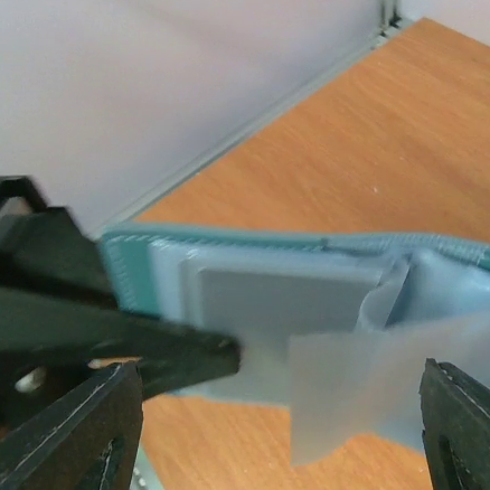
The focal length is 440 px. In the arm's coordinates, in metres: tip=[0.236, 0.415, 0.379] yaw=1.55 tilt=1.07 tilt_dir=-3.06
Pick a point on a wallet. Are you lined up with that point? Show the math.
Wallet: at (337, 317)
Going straight down, the gripper lands at: (307, 425)
Error right in the picture ~ 0.013 m
Error up in the picture ~ 0.022 m
Picture right, in the arm's axes = (cos(yaw), sin(yaw)) = (cos(1.55), sin(1.55)) = (0.021, 1.000)
Picture up, in the arm's axes = (-sin(yaw), cos(yaw)) = (-1.000, 0.021)
Move = error right * picture right + error up * picture up = 0.013 * (0.021, 1.000) + 0.022 * (-1.000, 0.021) = (-0.022, 0.013) m
Target = tip + move = (0.236, 0.415) + (-0.022, 0.013) = (0.214, 0.428) m
Distance to move = sqrt((-0.022)**2 + 0.013**2) = 0.026 m
Lined up (within 0.02 m)? 0.026 >= 0.02, so no
